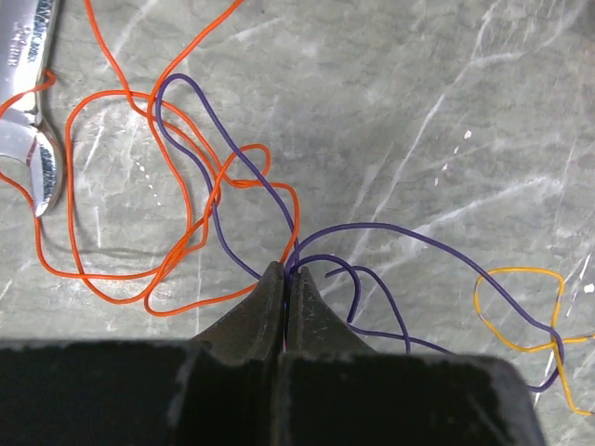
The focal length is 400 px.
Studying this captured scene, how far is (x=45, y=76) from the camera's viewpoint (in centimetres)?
17.4

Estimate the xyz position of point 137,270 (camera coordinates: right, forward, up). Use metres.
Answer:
(-0.077, 0.196, -0.023)

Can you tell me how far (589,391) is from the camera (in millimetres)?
254

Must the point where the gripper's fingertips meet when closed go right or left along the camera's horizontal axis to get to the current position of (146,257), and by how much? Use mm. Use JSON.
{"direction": "left", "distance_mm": 71}

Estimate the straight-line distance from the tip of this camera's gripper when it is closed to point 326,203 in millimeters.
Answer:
63

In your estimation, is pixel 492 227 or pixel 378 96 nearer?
pixel 378 96

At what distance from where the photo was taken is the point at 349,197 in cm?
20.4

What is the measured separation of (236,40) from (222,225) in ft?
0.281

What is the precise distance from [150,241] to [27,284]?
0.059 metres

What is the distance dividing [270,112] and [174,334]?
0.120 meters

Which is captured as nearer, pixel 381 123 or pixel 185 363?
pixel 185 363

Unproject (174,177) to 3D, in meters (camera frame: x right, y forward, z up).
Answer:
(-0.057, 0.190, 0.022)

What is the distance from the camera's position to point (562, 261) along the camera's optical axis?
231 millimetres

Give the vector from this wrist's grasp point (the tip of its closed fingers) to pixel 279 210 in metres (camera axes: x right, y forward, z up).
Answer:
(-0.007, 0.051, 0.025)

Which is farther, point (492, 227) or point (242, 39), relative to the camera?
point (492, 227)

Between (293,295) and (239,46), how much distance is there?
0.413 feet

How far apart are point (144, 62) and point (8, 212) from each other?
91 mm

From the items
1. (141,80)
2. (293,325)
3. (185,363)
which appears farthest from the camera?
(141,80)

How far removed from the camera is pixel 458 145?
20.8 centimetres

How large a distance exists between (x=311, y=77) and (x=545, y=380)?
233mm

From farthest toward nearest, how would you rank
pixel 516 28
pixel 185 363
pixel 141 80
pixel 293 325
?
1. pixel 516 28
2. pixel 141 80
3. pixel 293 325
4. pixel 185 363

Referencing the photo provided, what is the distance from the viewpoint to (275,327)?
0.292 feet

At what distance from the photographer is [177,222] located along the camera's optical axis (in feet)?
0.637

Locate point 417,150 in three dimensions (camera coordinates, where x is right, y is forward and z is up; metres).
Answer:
(0.062, 0.205, 0.037)

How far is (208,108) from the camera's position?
0.611 ft

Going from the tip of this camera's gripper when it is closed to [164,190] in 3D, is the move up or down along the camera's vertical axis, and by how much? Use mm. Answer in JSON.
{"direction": "up", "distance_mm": 33}

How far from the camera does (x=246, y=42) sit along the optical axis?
0.183 m
